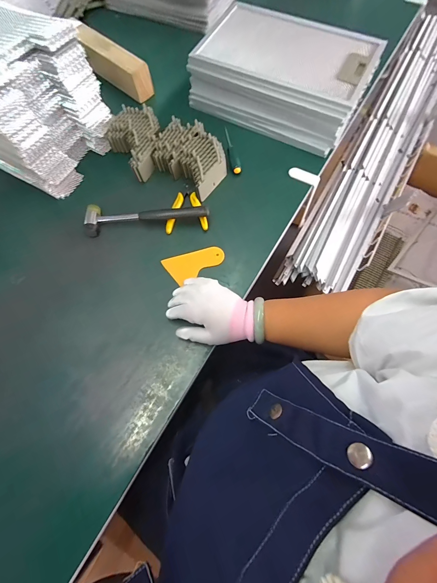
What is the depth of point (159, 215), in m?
0.487
